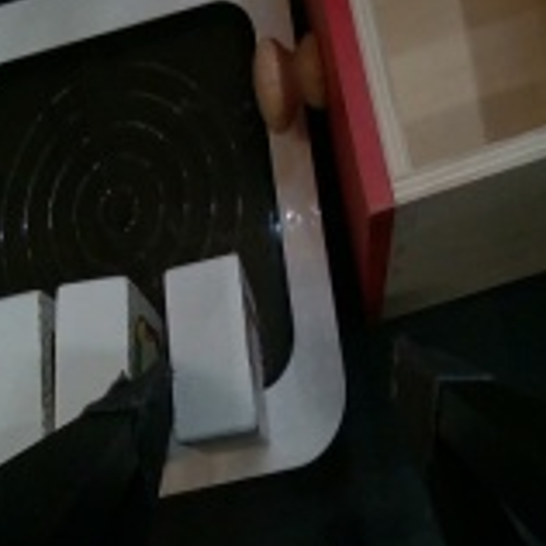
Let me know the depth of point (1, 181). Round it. ~20 cm
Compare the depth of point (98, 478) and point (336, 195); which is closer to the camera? point (98, 478)
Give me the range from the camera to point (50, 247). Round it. ~20 cm
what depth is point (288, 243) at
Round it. ~19 cm
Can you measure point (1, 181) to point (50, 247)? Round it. ~3 cm
